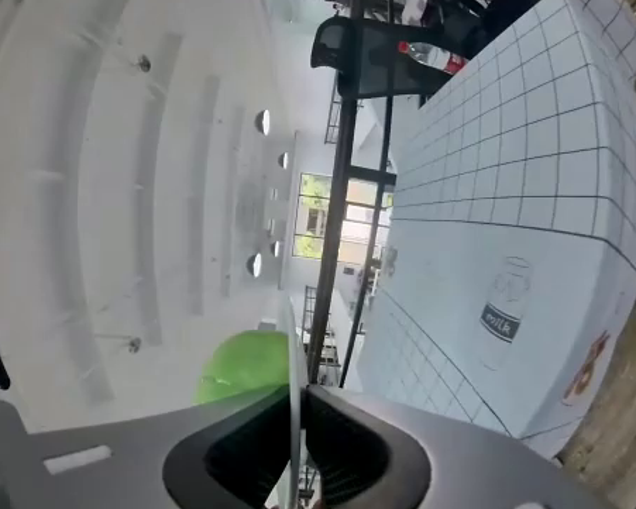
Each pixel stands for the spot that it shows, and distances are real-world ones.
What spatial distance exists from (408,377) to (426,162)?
674 millimetres

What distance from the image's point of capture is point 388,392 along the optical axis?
0.634 m

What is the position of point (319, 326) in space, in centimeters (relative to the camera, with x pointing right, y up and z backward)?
(1.0, -37.6, -107.3)

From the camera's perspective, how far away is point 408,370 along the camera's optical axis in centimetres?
55.6

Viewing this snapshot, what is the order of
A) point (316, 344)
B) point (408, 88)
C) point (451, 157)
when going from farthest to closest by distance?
point (316, 344)
point (408, 88)
point (451, 157)

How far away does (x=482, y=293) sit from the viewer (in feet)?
1.164

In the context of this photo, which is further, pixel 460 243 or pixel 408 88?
pixel 408 88

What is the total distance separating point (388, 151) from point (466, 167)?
695 millimetres

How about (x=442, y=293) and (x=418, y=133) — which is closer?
(x=442, y=293)

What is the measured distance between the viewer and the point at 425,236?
61.6cm

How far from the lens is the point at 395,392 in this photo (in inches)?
23.12

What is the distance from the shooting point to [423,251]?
613 millimetres

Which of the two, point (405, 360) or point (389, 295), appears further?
point (389, 295)

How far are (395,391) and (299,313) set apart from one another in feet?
16.846

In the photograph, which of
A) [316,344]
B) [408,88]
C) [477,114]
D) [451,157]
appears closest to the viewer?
[477,114]

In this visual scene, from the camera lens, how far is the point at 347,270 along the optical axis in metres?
6.137

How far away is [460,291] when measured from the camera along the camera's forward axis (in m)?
0.423

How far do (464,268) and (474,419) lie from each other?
0.306 meters

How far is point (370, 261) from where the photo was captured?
3.608ft

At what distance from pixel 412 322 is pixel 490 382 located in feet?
1.061

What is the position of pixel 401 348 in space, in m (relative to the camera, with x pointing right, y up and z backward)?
(0.274, -0.302, -0.631)

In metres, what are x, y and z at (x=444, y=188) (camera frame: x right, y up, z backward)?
(0.345, 0.185, -0.533)

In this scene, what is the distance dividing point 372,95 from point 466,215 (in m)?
0.632
